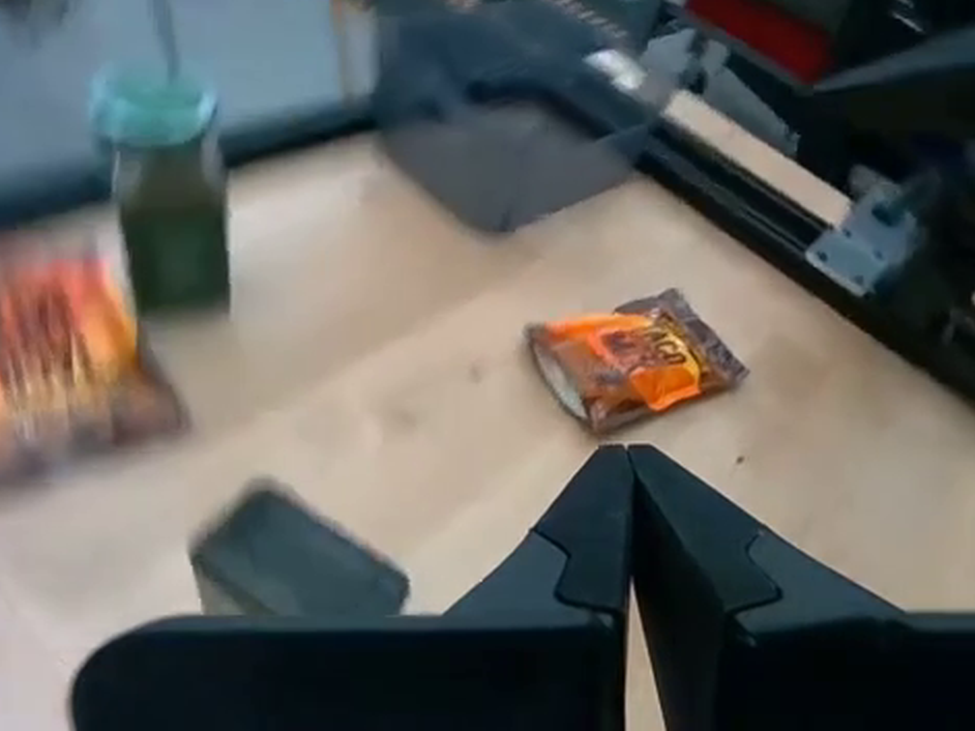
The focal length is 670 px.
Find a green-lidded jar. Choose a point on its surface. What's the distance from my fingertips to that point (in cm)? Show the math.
Where the fingertips would meet: at (616, 482), depth ≈ 11.0 cm
Green-lidded jar: at (156, 110), depth ≈ 26.0 cm
Ahead = object depth - fingertip depth = 26.0 - 11.0 = 15.0 cm
Right of the fingertips ≈ -16.6 cm
Down from the fingertips ≈ -11.8 cm
Total distance = sqrt(ahead^2 + right^2 + down^2) = sqrt(15.0^2 + (-16.6)^2 + (-11.8)^2) = 25.3 cm
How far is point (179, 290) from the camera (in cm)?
31.1
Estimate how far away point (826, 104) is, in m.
0.24
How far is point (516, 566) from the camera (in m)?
0.07
